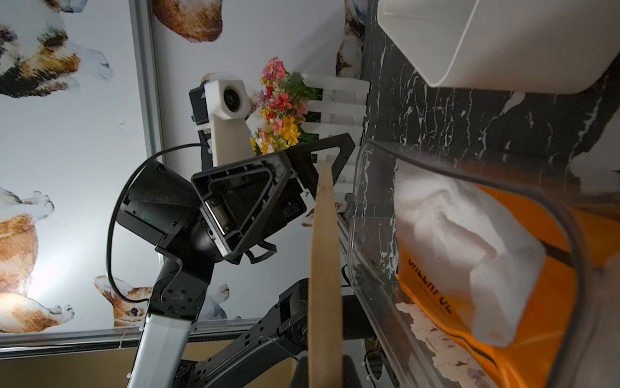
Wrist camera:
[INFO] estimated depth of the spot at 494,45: 5.2in
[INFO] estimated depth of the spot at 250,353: 16.0in
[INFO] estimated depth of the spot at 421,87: 13.4in
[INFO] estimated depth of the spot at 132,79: 23.3in
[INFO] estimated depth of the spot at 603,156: 5.8in
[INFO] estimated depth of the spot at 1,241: 25.5in
